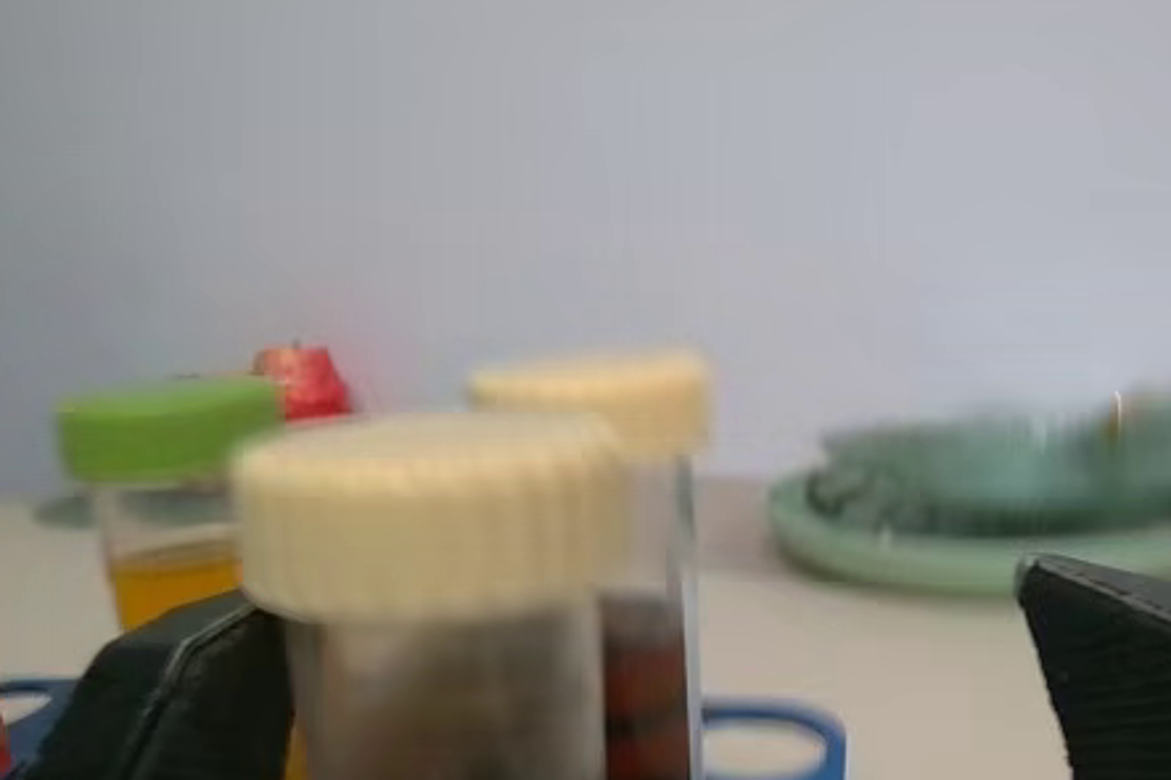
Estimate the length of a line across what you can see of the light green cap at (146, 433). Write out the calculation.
Real span: about 3.6 cm
Opposite edges: (59, 444), (282, 416)
Apparent span = sqrt((282 - 59)^2 + (444 - 416)^2) = 225 px
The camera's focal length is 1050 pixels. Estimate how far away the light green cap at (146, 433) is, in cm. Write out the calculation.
Depth = focal length * real span / apparent span = 1050 * 3.6 / 225 = 16.8 cm
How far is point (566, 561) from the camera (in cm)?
8.2
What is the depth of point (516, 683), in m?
0.084
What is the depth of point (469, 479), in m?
0.077
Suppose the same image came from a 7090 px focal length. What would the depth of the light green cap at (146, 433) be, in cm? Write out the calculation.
Depth = focal length * real span / apparent span = 7090 * 3.6 / 225 = 113.4 cm
